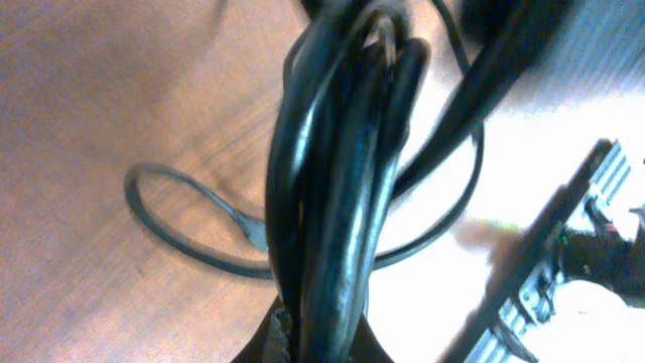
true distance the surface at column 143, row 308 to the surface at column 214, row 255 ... 6.6 centimeters
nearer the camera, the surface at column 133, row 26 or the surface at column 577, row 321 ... the surface at column 133, row 26
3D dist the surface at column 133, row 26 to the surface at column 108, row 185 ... 12.5 centimeters
